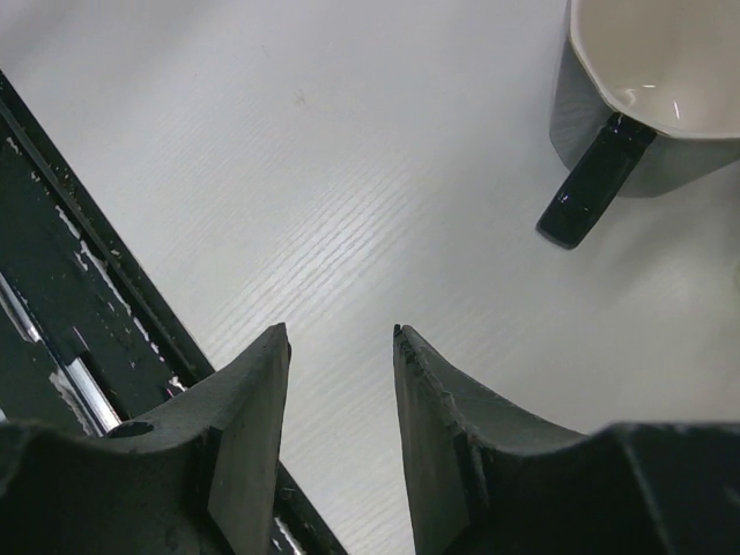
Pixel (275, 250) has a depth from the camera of 28.6 cm.
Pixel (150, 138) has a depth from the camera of 31.1 cm.
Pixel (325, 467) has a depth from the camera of 26.8 cm.
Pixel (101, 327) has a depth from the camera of 30.4 cm.
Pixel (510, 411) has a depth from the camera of 8.5 cm.
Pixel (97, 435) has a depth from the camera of 29.3 cm.
